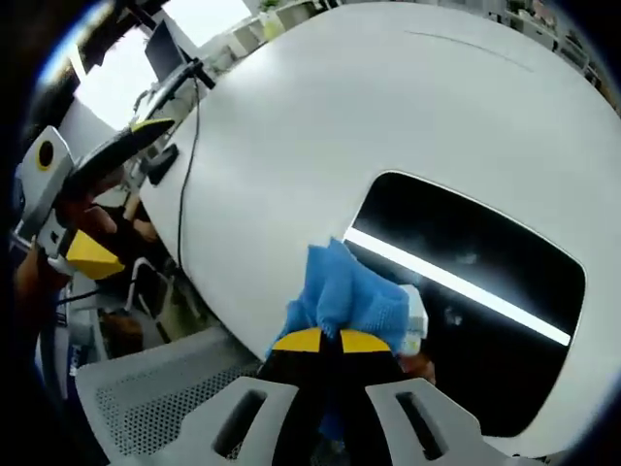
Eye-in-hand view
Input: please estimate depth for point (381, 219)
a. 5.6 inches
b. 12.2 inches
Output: a
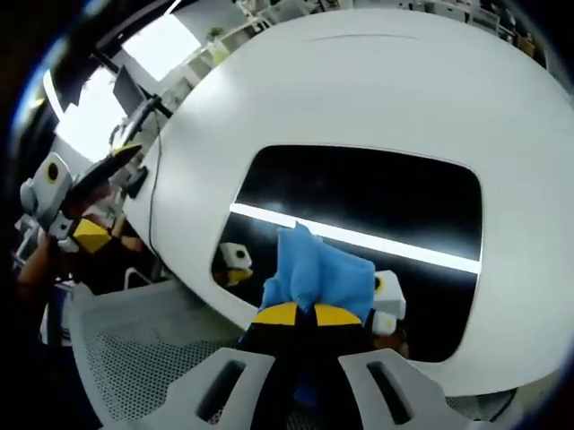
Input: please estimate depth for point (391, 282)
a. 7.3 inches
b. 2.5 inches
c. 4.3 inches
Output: c
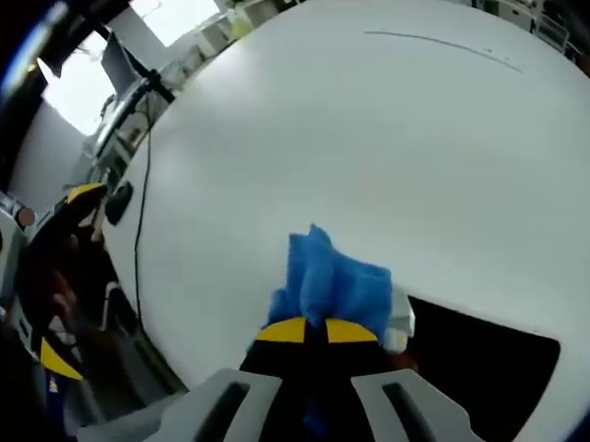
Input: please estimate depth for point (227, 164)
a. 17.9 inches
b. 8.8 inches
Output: b
